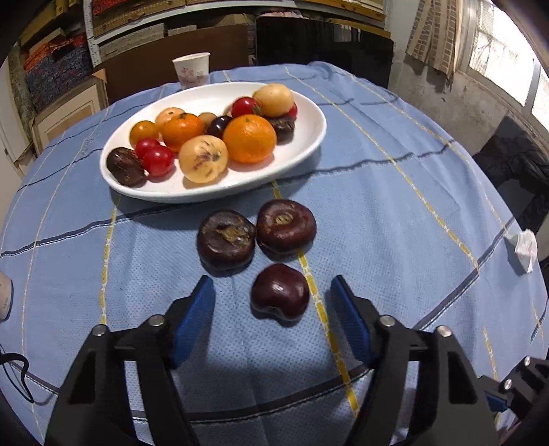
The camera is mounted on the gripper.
From where the picture was taken, the paper cup seen at (192, 69) is about 0.29m away.
In this image, the depth of the white oval plate seen at (212, 188) is roughly 0.13m.
The depth of the point at (139, 185) is 0.17m.
Between the point at (445, 181) and the point at (393, 231), the nearer to the camera turns out to be the point at (393, 231).
Measured in 3D, the distance from the paper cup seen at (192, 69) to the white oval plate seen at (212, 188) is 0.32m.
Taking depth into account, the point at (391, 168) and the point at (324, 286) are 0.17m apart.
